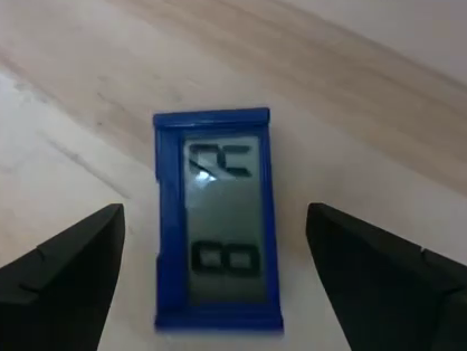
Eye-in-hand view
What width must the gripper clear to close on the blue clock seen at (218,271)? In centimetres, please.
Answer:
Probably around 3.0 cm.
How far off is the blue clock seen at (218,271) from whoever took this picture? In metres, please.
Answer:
Roughly 0.096 m from the viewpoint.
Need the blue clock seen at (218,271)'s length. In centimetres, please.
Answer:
around 5.7 cm
